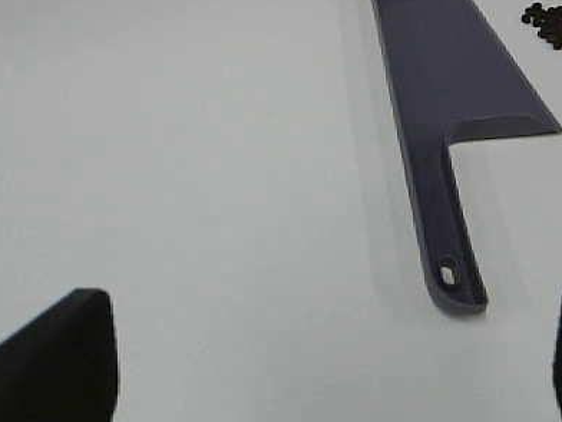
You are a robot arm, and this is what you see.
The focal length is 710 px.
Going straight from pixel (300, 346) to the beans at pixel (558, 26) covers 35.1 cm.
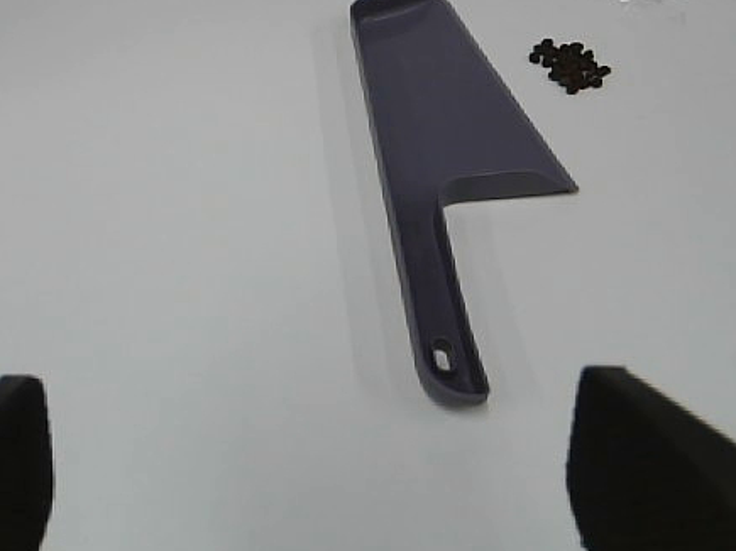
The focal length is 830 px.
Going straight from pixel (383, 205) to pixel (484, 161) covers 7.3 cm.
